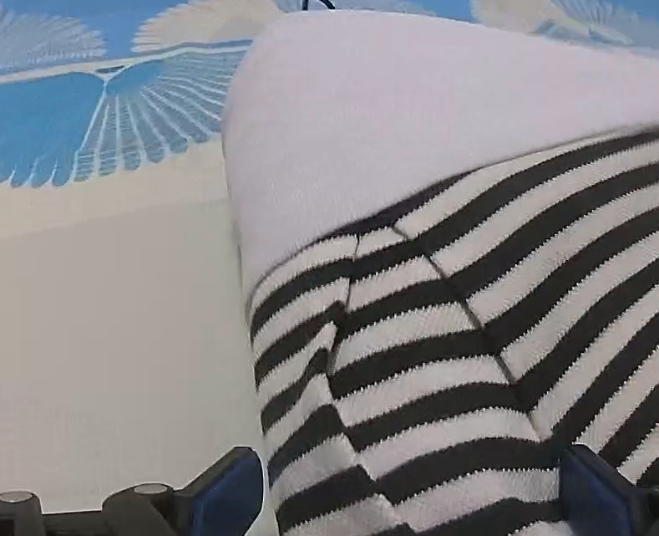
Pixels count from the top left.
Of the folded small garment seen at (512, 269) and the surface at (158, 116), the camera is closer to the folded small garment seen at (512, 269).
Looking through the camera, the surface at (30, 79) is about 17 inches away.
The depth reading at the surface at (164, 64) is 17 inches.
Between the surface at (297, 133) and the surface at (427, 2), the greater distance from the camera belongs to the surface at (427, 2).
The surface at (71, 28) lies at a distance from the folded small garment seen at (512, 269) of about 19 inches.
